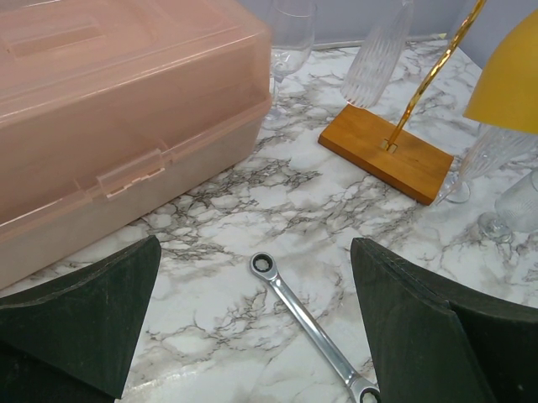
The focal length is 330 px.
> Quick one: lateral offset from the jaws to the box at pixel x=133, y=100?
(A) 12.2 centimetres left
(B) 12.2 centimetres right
A
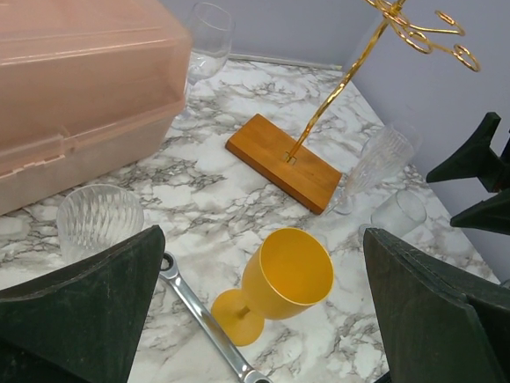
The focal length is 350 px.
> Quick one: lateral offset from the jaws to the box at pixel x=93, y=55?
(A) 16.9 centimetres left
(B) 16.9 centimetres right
A
